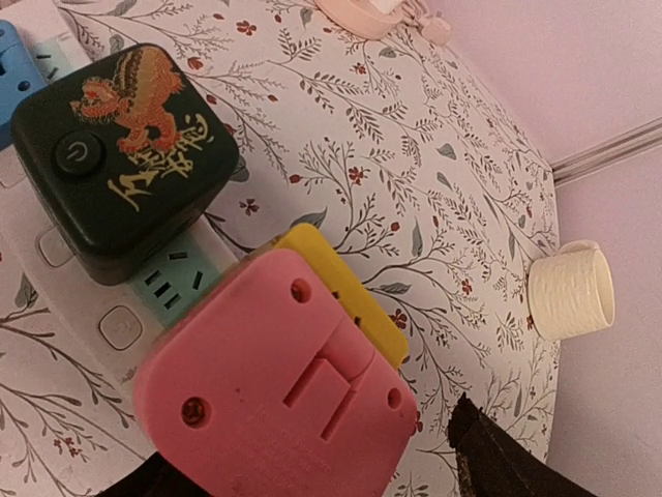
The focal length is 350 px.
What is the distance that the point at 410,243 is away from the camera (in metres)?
0.261

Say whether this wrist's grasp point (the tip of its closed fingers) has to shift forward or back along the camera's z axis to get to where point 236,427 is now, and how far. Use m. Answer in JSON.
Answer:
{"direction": "back", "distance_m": 0.032}

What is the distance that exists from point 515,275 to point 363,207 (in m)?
0.213

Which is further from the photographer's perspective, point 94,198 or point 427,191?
point 427,191

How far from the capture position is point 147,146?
0.271ft

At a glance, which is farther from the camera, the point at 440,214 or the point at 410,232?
the point at 440,214

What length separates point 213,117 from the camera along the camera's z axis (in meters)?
0.094

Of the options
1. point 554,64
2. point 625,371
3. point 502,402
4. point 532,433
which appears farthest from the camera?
point 554,64

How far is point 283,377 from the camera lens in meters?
0.071

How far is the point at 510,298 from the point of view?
33.0 centimetres

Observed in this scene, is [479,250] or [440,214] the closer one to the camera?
[440,214]

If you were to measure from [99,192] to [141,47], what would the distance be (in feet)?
0.164

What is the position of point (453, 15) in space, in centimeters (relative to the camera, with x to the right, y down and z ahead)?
(16.5, -31.4, 39.0)

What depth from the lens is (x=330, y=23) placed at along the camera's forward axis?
0.284 m

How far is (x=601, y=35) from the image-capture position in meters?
0.325

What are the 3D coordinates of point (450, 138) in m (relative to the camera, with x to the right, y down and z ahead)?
(0.122, -0.111, 0.339)

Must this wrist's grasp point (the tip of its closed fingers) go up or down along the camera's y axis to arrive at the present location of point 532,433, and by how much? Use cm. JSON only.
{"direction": "down", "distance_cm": 15.4}

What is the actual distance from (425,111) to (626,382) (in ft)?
1.393

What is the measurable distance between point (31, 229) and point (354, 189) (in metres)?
0.196

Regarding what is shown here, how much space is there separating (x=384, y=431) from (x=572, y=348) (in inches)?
18.68

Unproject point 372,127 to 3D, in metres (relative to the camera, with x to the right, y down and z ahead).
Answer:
(0.033, -0.095, 0.273)

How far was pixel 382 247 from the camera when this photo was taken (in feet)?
0.801

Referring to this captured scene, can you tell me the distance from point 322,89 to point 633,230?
50.4cm

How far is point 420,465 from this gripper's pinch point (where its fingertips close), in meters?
0.173

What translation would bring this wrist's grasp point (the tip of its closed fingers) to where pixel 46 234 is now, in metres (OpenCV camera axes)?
(-0.113, -0.057, 0.013)

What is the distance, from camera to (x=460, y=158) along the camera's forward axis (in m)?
0.339

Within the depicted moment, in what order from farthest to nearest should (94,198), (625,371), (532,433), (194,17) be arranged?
(625,371) > (532,433) > (194,17) > (94,198)
